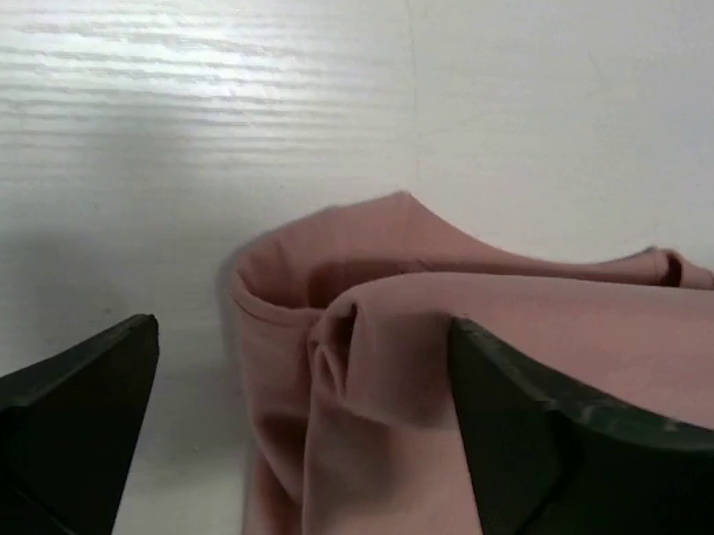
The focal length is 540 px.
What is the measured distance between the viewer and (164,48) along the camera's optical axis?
15.9cm

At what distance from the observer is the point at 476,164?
0.209 metres

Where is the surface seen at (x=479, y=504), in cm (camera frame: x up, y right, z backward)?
(-5.3, 2.8, -12.2)

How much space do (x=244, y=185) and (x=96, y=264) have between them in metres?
0.054

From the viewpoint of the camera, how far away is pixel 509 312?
0.516 ft

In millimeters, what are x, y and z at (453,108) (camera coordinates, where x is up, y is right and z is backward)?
(58, 35, -199)

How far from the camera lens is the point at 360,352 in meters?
0.149

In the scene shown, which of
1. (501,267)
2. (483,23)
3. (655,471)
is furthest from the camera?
(501,267)

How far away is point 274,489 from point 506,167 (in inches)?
5.85

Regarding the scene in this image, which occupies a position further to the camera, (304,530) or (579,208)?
(579,208)

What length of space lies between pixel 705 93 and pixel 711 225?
0.202 feet

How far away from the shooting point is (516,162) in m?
0.215

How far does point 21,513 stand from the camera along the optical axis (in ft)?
0.264

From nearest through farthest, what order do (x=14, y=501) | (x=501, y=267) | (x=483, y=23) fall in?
(x=14, y=501)
(x=483, y=23)
(x=501, y=267)

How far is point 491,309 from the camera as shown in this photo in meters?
0.155

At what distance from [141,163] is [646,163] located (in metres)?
0.206

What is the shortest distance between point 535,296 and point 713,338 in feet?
0.238

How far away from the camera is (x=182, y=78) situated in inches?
6.41

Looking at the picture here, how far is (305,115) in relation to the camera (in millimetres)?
180

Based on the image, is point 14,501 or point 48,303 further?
point 48,303

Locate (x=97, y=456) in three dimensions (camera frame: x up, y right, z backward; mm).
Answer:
(-40, -54, -108)

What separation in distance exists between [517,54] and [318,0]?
0.259 ft
